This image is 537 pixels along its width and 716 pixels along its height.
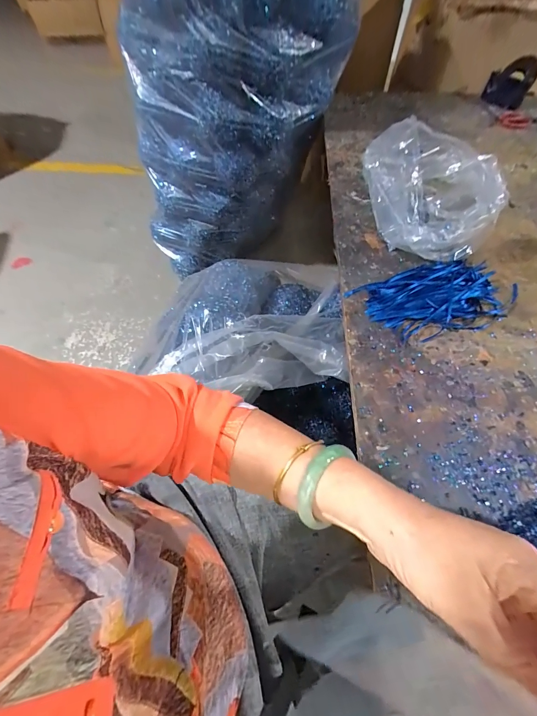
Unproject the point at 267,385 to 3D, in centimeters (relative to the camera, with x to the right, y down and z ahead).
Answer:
(-0.2, 5.1, 59.3)

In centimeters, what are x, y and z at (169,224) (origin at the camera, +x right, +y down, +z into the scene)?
(-37.9, -51.2, 122.6)

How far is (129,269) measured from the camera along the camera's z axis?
1470 millimetres

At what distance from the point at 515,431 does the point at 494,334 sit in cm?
17.3

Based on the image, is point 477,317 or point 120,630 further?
point 477,317

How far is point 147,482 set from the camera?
1.414 feet

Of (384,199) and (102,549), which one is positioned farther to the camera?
(384,199)

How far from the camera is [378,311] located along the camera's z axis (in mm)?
578

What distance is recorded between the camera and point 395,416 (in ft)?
1.585

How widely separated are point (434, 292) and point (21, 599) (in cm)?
62.8

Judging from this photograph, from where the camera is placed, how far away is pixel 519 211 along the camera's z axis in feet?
2.290

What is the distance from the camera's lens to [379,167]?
54.6 centimetres

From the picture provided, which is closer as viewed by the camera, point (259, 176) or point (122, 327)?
point (259, 176)

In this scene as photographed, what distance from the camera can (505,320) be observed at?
21.98 inches

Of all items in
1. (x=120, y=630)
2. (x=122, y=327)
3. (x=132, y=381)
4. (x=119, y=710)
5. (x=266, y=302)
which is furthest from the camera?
(x=122, y=327)

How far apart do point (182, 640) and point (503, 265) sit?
75.3 cm

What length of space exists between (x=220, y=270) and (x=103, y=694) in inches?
27.19

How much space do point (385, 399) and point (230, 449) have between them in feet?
1.007

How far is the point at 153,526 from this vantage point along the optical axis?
342 millimetres

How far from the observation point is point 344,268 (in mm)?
641

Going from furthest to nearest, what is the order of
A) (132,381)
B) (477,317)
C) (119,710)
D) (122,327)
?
(122,327), (477,317), (132,381), (119,710)

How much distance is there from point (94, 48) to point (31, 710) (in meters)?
2.793

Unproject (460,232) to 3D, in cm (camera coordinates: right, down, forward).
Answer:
(34.9, -22.7, 58.3)
